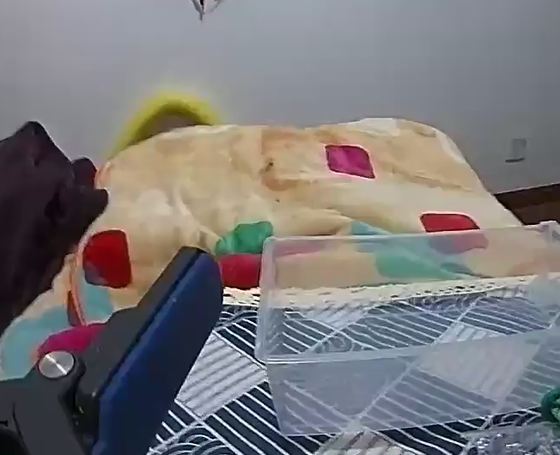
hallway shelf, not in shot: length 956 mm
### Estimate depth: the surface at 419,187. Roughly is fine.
90 centimetres

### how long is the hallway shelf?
956 mm

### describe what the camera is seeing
A blue-padded gripper finger is near a clear plastic container on dark cloth with white lines, with a cream blanket with coloured patches bunched up behind it against a plain wall.

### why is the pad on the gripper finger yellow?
It isn't yellow, the pad is dark blue.

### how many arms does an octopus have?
An octopus has eight arms.

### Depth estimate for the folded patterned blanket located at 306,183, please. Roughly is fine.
87 centimetres

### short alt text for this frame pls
Gripper beside clear bin and colourful blanket

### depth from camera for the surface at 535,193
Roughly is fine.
203 centimetres

